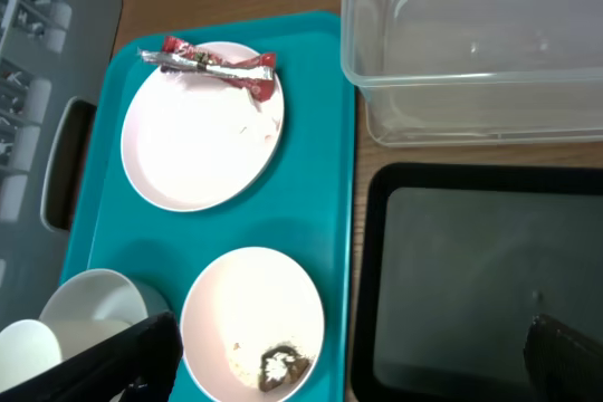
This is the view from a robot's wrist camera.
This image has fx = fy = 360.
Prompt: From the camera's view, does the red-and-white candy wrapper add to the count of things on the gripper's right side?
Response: no

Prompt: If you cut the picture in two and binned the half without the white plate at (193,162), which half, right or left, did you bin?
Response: right

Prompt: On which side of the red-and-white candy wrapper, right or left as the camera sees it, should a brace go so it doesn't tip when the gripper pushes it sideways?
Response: left

